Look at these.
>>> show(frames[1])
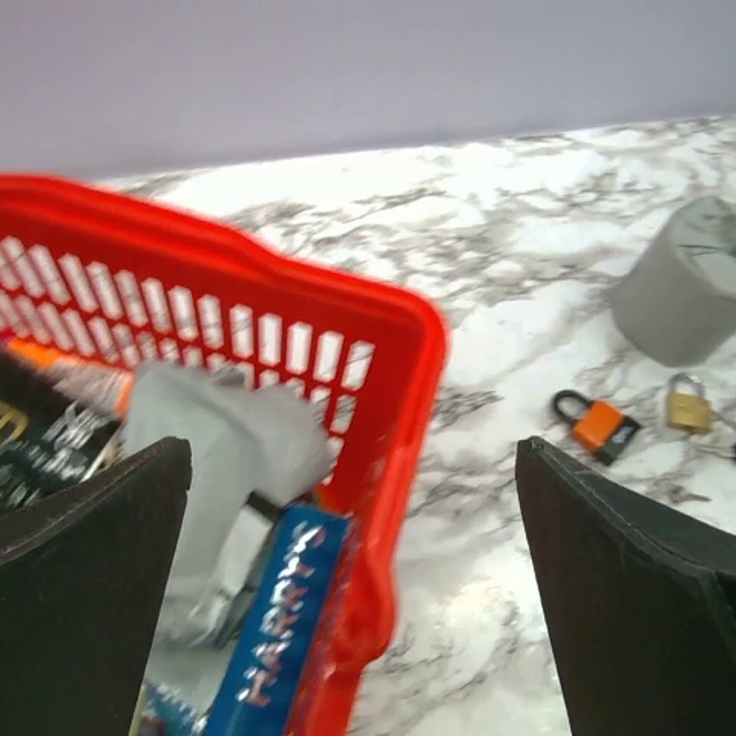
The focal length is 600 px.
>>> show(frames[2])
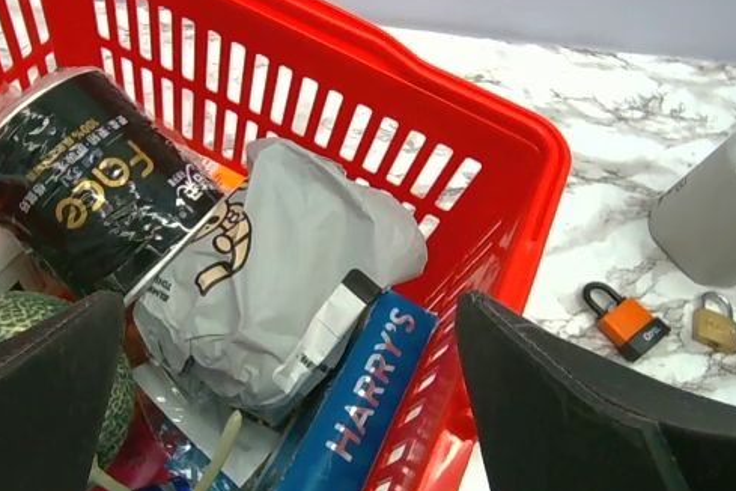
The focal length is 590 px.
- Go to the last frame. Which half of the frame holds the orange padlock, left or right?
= right
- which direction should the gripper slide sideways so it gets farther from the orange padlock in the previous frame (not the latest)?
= left
